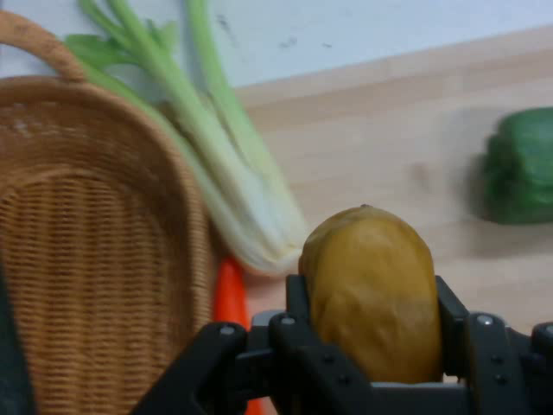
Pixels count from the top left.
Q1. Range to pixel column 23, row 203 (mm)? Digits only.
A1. 406

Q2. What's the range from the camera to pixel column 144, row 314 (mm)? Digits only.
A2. 376

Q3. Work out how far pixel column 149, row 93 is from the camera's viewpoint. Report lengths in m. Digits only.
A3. 0.43

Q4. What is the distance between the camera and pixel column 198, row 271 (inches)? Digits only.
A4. 13

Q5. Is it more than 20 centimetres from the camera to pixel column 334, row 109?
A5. yes

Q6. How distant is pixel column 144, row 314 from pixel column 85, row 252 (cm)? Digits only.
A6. 7

